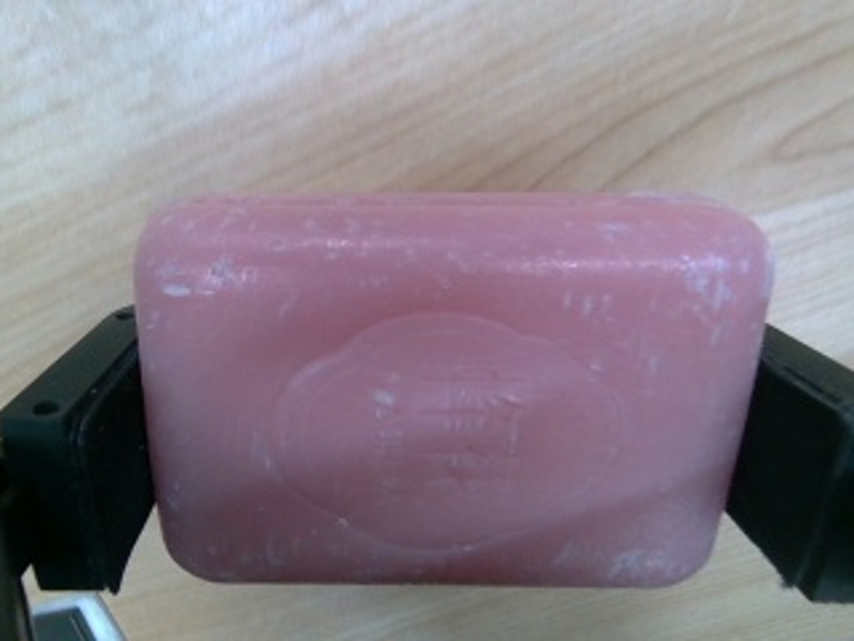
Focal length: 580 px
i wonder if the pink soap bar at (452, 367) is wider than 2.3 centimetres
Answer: Yes.
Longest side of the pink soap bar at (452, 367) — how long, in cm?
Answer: 7.2 centimetres.
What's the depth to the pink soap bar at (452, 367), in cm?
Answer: 6.5 centimetres.
